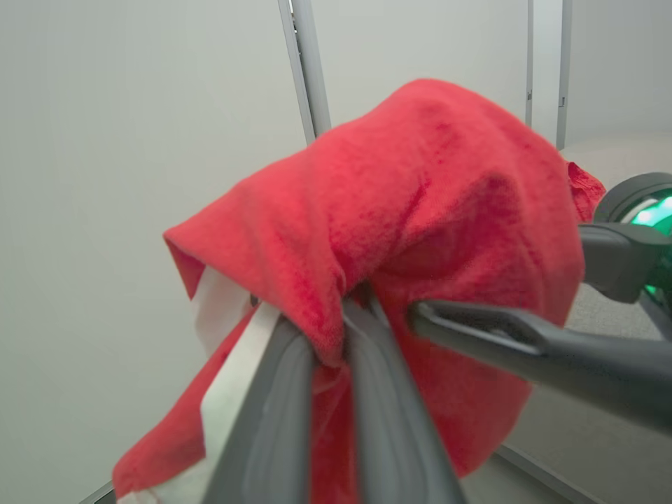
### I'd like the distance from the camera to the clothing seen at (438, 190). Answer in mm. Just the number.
88

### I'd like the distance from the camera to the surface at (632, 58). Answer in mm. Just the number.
988

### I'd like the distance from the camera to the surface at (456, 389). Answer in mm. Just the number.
106

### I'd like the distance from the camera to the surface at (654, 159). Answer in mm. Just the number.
716

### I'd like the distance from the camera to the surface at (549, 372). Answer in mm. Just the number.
68

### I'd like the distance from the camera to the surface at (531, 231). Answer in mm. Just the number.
87

